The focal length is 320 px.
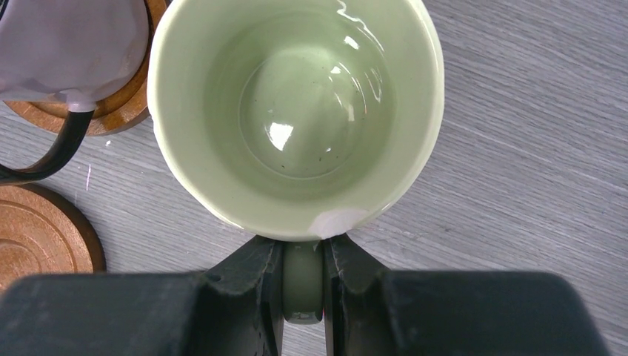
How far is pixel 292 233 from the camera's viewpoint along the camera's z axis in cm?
9.7

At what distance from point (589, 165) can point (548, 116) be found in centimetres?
4.0

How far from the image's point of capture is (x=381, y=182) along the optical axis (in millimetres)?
101

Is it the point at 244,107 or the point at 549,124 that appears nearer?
the point at 244,107

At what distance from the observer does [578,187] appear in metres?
0.19

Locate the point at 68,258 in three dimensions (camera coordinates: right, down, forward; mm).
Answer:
(-145, 46, 190)

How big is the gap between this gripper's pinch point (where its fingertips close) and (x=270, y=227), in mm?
52

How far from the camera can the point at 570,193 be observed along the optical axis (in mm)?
194

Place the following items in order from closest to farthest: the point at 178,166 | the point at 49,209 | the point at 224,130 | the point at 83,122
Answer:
the point at 178,166 → the point at 224,130 → the point at 83,122 → the point at 49,209

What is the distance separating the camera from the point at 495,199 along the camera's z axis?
0.639ft

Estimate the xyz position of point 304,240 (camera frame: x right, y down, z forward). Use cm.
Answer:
(-0.2, 1.8, 9.9)

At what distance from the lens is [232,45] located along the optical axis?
112 mm

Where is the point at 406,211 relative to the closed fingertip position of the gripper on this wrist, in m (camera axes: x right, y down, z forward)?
(0.062, 0.000, 0.047)

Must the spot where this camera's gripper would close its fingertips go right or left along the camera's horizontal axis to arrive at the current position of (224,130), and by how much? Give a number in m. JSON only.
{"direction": "left", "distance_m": 0.030}

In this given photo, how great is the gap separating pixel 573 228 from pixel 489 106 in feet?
0.31

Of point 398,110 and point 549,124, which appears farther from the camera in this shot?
point 549,124

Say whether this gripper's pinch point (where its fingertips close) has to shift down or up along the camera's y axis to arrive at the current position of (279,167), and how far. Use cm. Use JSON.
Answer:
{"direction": "up", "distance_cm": 2.4}

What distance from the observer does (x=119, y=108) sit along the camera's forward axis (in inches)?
6.96

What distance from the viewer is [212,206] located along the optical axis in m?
0.10

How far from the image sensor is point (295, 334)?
207 mm

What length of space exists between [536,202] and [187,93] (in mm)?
205

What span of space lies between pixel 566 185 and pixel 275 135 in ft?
0.59

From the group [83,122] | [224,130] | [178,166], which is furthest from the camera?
[83,122]

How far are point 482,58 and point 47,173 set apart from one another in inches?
8.92

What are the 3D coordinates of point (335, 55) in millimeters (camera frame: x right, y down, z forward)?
(10, -53, 133)

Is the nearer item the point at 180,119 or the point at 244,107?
the point at 180,119

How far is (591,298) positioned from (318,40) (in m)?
0.23
